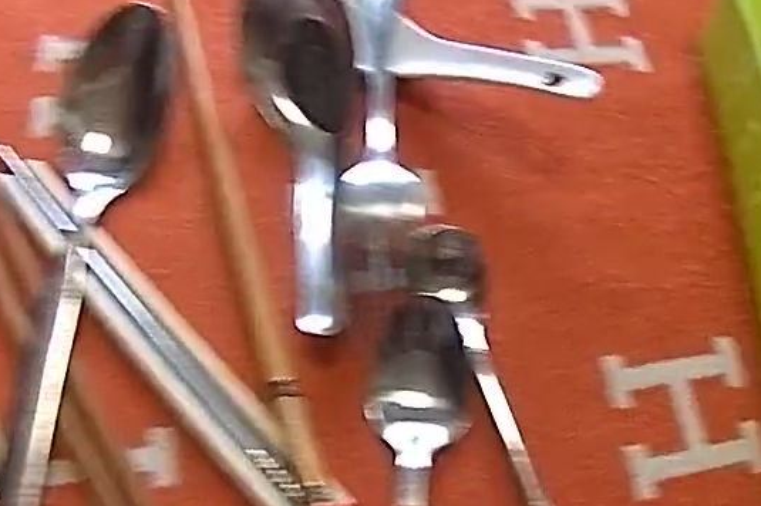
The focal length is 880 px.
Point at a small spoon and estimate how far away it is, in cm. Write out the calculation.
Pixel: (414, 402)
Edges: (368, 420), (452, 442)
Apparent span = √((452 − 368)² + (442 − 420)²) = 87 px
Actual span ≈ 2.3 cm
Distance from the camera = focal length × actual span / apparent span = 880 × 2.3 / 87 = 23.3 cm
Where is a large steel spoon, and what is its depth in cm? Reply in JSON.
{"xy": [296, 50], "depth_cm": 25.9}
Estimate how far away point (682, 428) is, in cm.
25.2
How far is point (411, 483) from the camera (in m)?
0.232
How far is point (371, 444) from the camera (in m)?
0.237
